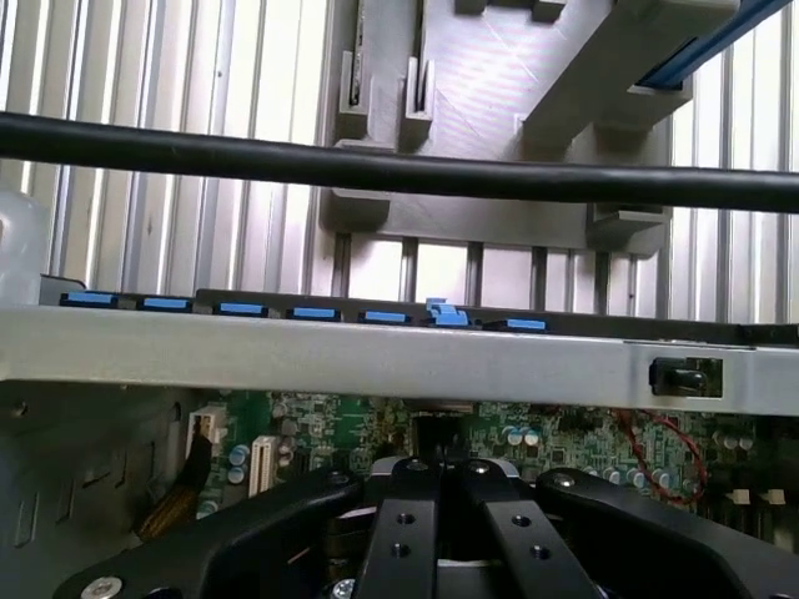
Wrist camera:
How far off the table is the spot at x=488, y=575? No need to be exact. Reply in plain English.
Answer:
Relative to the table, the height of the spot at x=488, y=575 is 21 centimetres.
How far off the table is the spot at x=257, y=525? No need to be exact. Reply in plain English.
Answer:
Measured up from the table, the spot at x=257, y=525 is at 19 centimetres.
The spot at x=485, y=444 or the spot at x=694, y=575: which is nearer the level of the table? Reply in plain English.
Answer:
The one that's lower is the spot at x=485, y=444.
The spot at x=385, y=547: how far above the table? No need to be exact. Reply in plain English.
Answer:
The spot at x=385, y=547 is 21 centimetres above the table.
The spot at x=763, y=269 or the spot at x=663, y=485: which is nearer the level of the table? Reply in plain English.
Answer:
The one that's lower is the spot at x=763, y=269.
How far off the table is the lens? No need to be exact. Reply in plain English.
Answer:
The camera is 29 centimetres above the table.
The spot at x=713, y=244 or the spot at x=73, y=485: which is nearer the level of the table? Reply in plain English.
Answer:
The one that's lower is the spot at x=713, y=244.
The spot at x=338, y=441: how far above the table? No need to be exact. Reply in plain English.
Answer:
Relative to the table, the height of the spot at x=338, y=441 is 2 centimetres.
